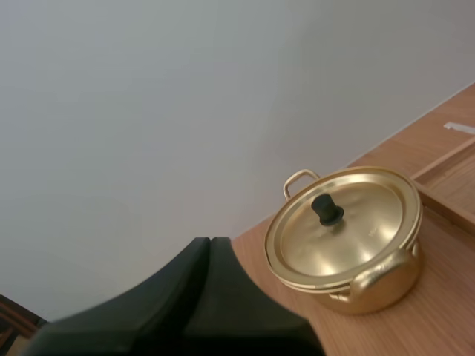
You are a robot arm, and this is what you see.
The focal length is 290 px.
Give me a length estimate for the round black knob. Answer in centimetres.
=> I'd guess 3.3 centimeters.
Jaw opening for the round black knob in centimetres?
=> 2.0 centimeters or so.
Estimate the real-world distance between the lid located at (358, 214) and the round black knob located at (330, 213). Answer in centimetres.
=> That's roughly 2.7 centimeters.
